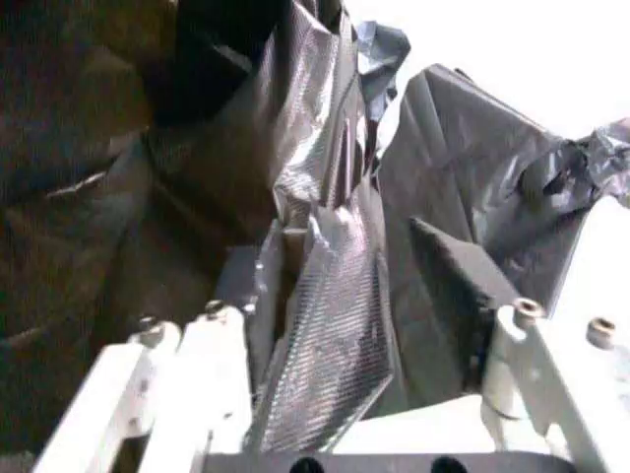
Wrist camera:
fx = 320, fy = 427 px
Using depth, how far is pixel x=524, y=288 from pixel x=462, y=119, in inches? 6.3 inches
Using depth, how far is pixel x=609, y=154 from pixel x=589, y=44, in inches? 3.9 inches
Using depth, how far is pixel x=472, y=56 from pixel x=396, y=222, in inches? 6.9 inches
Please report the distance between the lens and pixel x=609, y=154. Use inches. 12.6 inches
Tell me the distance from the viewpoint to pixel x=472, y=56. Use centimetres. 38.4 centimetres
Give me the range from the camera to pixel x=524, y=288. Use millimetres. 356 millimetres
